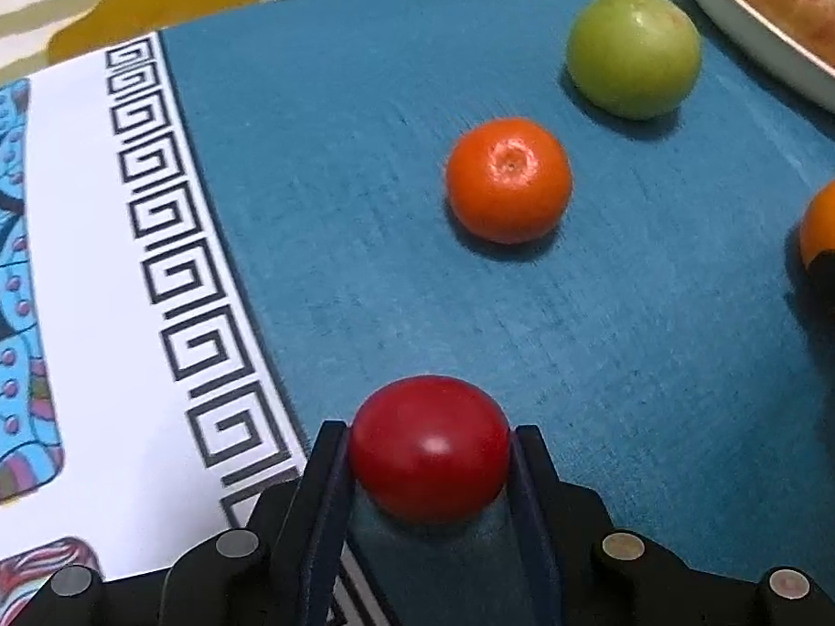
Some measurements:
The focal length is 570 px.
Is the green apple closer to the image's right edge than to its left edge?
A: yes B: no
A

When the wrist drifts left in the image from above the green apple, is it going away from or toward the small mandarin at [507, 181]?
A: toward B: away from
A

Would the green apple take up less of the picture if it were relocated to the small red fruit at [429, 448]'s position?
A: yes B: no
B

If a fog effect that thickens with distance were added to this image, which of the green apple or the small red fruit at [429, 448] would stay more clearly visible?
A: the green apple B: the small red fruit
B

